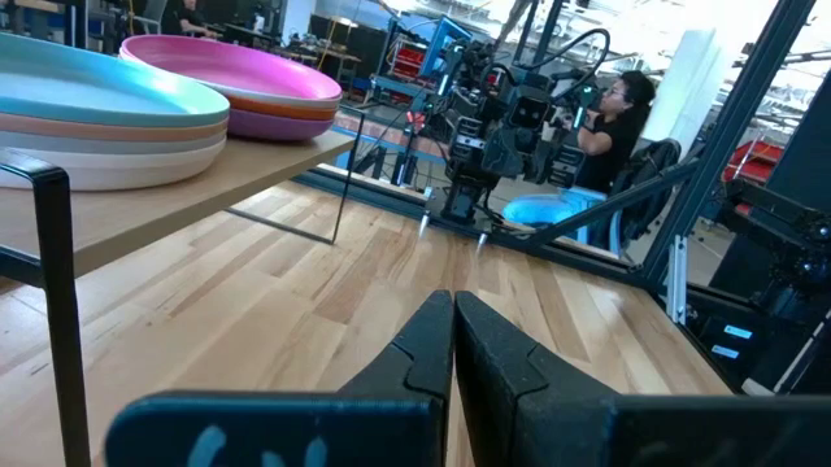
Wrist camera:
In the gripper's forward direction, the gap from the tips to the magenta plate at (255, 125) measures 10.2 in.
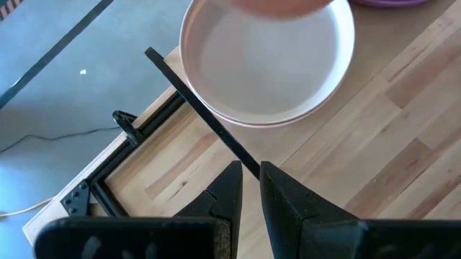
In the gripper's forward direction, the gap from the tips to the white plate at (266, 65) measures 7.3 in.
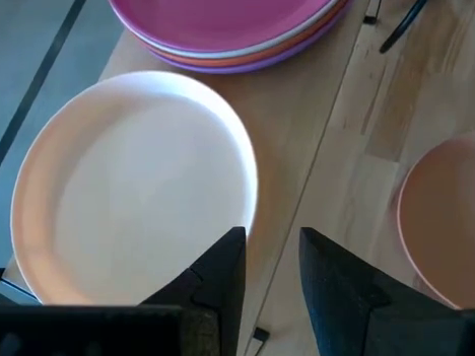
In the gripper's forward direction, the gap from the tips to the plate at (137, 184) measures 5.4 in.
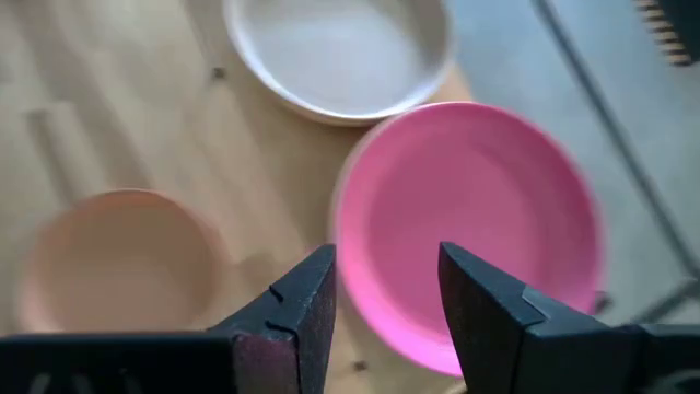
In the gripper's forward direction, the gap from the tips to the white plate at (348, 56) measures 9.4 in.
